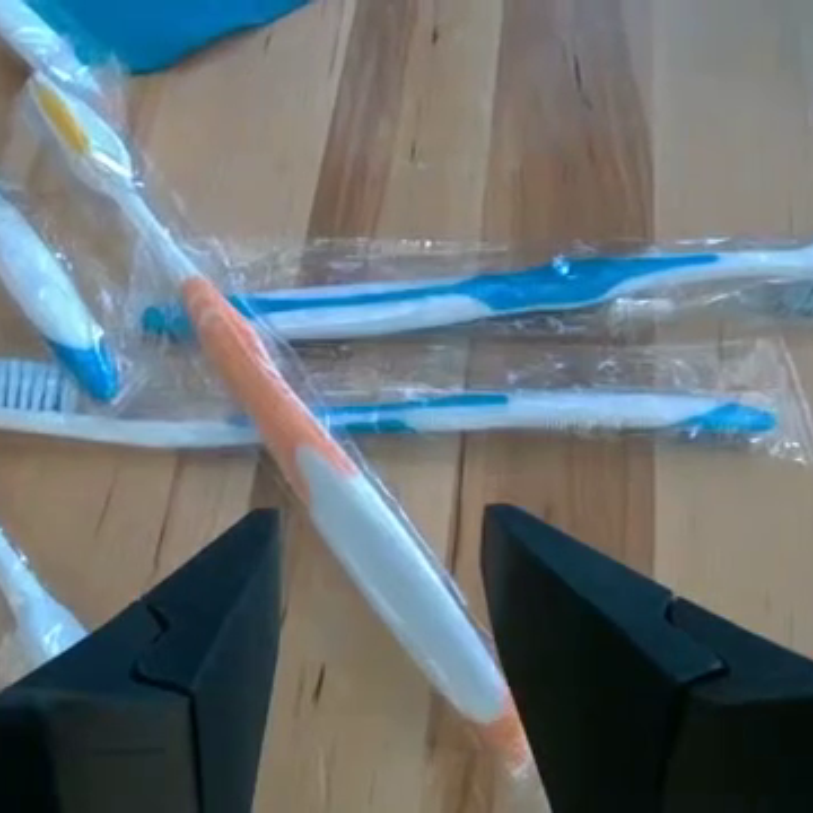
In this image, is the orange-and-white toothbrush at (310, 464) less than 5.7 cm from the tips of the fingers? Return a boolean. True
